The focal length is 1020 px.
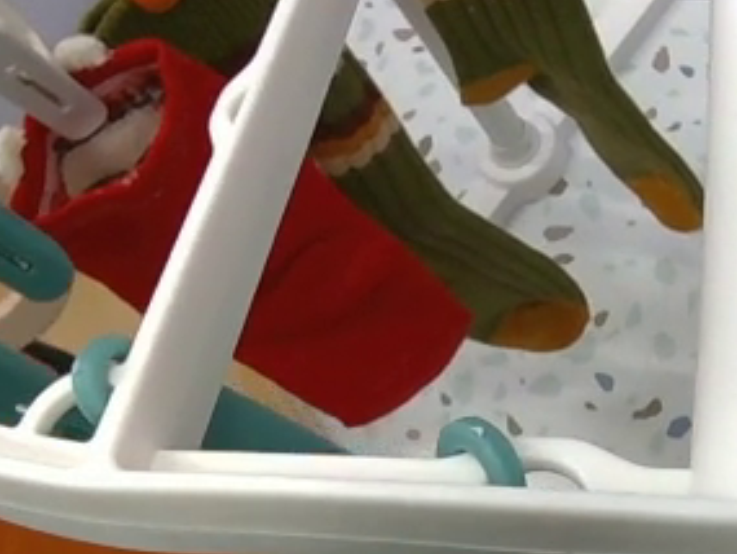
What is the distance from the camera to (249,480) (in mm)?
107

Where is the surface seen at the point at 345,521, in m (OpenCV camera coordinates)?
(-0.002, 0.026, 0.105)

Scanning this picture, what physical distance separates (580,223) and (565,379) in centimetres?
11.0

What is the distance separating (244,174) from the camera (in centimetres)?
15.2

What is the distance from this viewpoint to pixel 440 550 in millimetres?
104

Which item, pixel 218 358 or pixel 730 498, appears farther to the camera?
pixel 218 358

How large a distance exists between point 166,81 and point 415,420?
1.408 ft

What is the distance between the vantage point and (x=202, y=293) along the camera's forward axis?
0.137m

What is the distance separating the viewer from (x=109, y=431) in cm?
11.7

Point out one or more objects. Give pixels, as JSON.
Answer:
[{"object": "red sock", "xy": [288, 278]}]

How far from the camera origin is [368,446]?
0.694m

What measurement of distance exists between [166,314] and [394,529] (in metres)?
0.043

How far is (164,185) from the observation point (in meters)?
0.289

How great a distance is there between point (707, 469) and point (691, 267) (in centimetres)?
55.9

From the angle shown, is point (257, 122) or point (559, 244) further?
point (559, 244)

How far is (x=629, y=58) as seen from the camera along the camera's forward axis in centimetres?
71.9

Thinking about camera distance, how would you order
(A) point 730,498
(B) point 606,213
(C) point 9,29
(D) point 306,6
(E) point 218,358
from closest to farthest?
(A) point 730,498 < (E) point 218,358 < (D) point 306,6 < (C) point 9,29 < (B) point 606,213

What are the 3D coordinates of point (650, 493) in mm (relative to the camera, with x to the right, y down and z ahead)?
(28, 22, 99)
